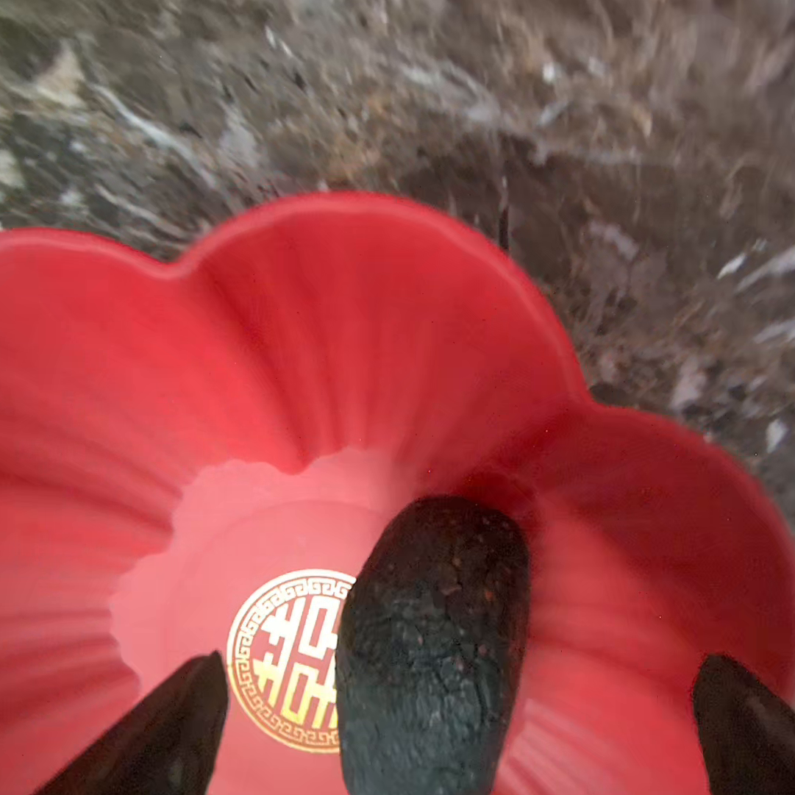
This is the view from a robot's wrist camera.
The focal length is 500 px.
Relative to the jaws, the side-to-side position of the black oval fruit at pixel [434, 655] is 5 mm to the left.
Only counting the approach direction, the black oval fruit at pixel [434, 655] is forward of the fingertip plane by 9 mm.
